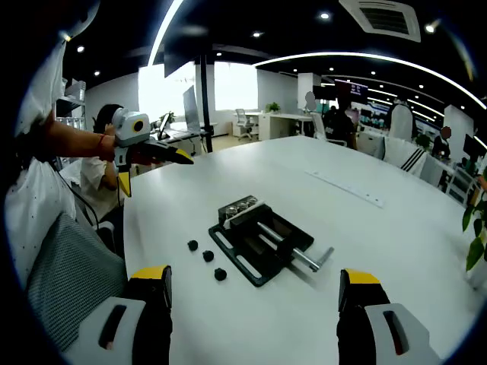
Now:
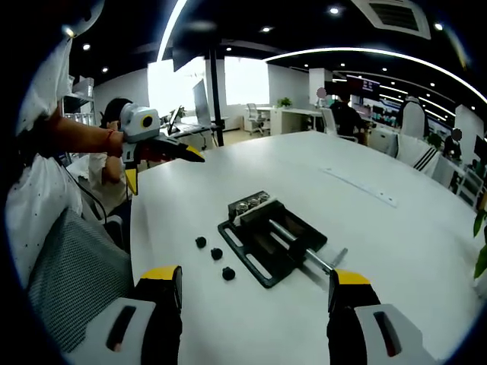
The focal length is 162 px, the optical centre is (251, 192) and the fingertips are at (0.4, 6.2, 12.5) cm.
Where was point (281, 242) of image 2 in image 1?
[269, 243]
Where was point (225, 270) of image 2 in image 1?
[217, 271]
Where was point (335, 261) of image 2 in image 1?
[321, 259]
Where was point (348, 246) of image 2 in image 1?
[334, 245]
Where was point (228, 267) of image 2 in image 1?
[220, 268]
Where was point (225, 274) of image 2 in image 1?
[217, 274]
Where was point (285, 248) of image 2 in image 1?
[273, 248]
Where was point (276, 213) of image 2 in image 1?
[264, 216]
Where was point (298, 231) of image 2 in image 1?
[285, 232]
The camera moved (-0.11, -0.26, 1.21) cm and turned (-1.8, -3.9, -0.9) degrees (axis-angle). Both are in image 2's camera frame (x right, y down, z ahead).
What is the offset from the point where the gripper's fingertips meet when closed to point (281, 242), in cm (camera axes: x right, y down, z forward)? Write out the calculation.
Match in image 1: (269, 243)
Lens distortion: small
With the camera's turn undone = (269, 243) rotated by (1.8, 3.9, 0.9) degrees = (279, 238)
Parallax in y = 238 - 242 = -4 px, too small to triangulate
Depth by eye ~ 23.6 cm
Right of the camera ~ 4.6 cm
Down from the camera ~ 7.8 cm
From the fingertips = (right, down, depth) - fingertips = (4.6, 7.8, 23.6) - (0.4, 6.2, 12.5) = (4.2, 1.6, 11.1) cm
Between the fingers? no
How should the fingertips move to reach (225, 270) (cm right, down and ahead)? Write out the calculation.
Match in image 1: (217, 271)
Lens distortion: small
With the camera's turn undone = (217, 271) rotated by (1.8, 3.9, 0.9) degrees = (228, 263)
Parallax in y = 263 - 270 = -7 px, too small to triangulate
Depth by eye ~ 20.6 cm
Right of the camera ~ -3.6 cm
Down from the camera ~ 11.0 cm
From the fingertips = (right, down, depth) - fingertips = (-3.6, 11.0, 20.6) - (0.4, 6.2, 12.5) = (-4.0, 4.8, 8.1) cm
Between the fingers? no
